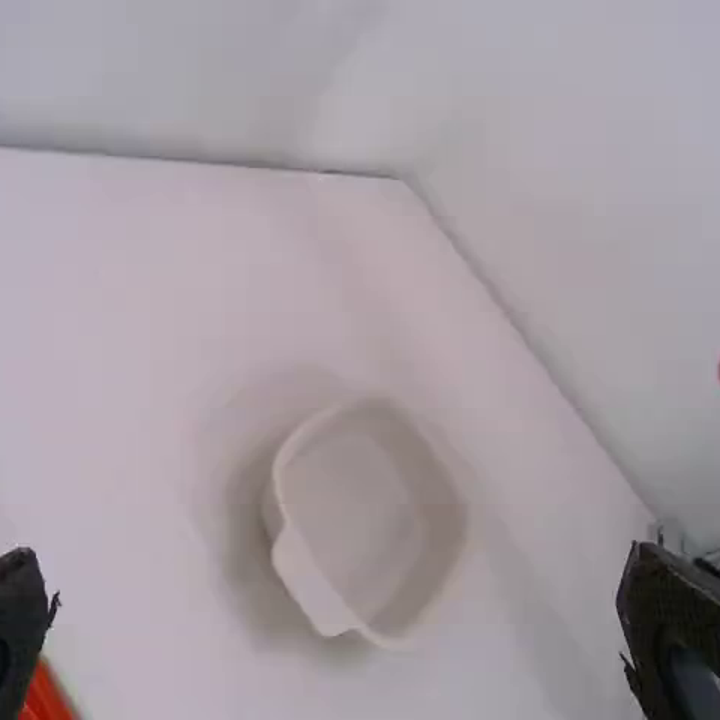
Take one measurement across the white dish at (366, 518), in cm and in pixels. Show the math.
True span ≈ 14.0 cm
Edges: (302, 425), (424, 618)
Apparent span = √((424 - 302)² + (618 - 425)²) = 228 px
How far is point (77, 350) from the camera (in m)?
0.335
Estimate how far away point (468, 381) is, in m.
0.701
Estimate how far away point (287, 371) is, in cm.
46.2
